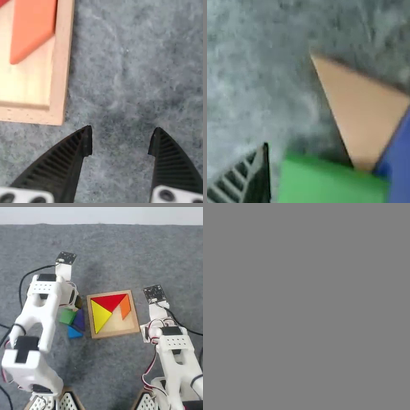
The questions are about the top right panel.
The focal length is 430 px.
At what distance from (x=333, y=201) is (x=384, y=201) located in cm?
1.6

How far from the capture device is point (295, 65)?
140mm

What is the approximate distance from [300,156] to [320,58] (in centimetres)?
3.3

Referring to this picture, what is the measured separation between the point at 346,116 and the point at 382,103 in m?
0.012

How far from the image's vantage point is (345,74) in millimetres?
134

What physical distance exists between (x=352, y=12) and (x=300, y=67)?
0.024 meters

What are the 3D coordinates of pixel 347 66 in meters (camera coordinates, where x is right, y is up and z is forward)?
(0.012, 0.011, 0.138)

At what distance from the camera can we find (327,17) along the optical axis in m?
0.134

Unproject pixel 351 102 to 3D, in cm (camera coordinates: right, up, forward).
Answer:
(1.3, 0.0, 13.6)

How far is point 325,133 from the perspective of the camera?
0.480 ft

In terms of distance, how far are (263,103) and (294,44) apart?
2.3 cm

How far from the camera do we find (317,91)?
0.142 metres

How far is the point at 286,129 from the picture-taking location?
5.79 inches

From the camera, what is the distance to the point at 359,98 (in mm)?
136

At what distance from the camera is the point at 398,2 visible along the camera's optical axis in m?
0.133

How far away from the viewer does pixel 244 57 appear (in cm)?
13.9

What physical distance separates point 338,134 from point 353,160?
10mm

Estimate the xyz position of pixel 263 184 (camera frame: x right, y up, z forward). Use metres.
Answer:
(-0.012, -0.022, 0.116)
